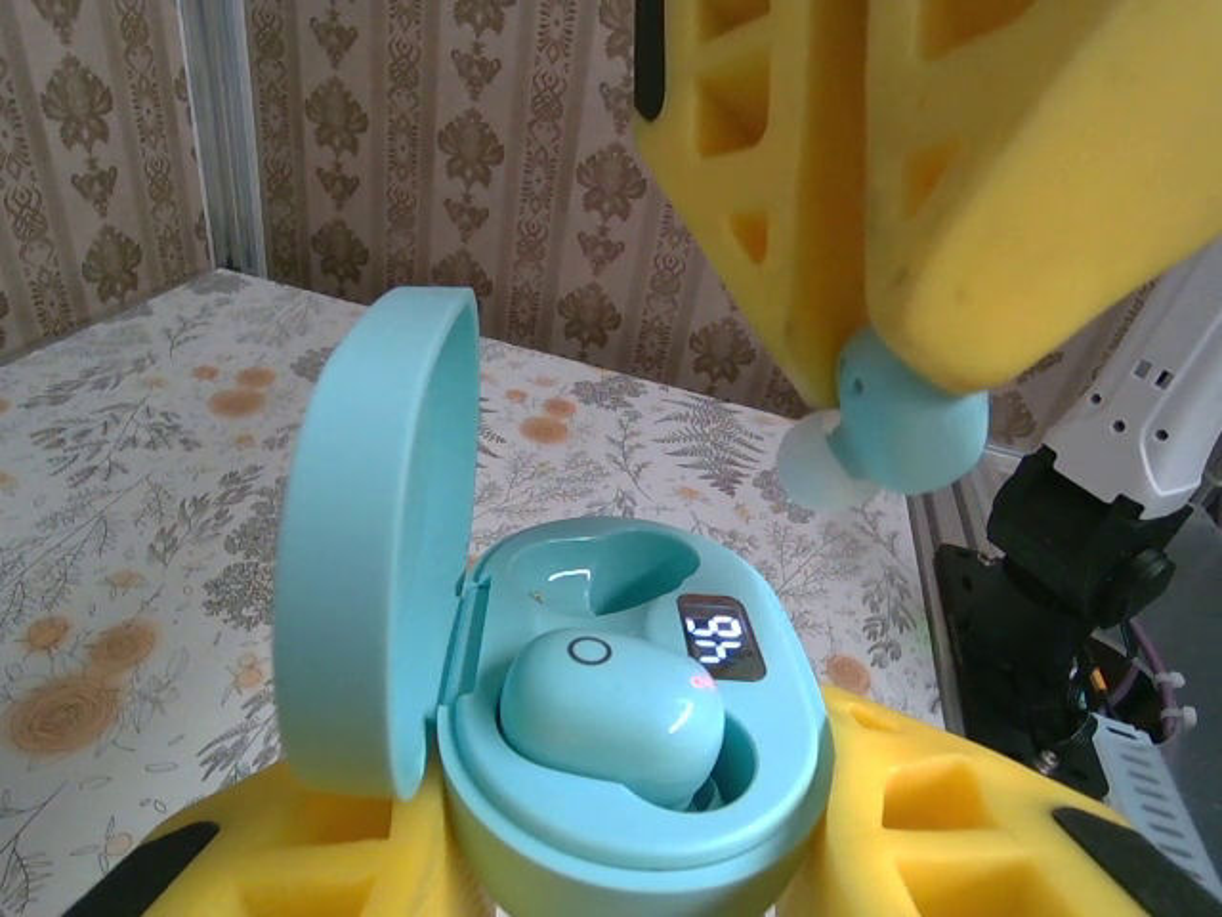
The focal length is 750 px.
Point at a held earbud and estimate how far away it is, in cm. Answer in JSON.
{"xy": [911, 426], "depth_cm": 7.2}
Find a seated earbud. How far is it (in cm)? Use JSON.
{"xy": [611, 713], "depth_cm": 6.4}
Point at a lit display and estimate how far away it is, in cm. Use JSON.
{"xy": [716, 642], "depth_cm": 8.3}
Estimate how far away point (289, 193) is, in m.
0.78
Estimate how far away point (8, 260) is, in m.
0.58
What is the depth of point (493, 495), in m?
0.53
